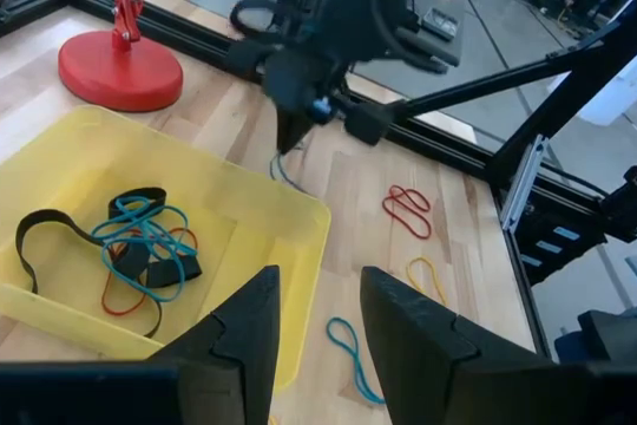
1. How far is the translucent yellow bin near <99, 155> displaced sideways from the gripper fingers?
Left 0.200m.
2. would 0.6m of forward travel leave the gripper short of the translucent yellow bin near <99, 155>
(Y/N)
N.
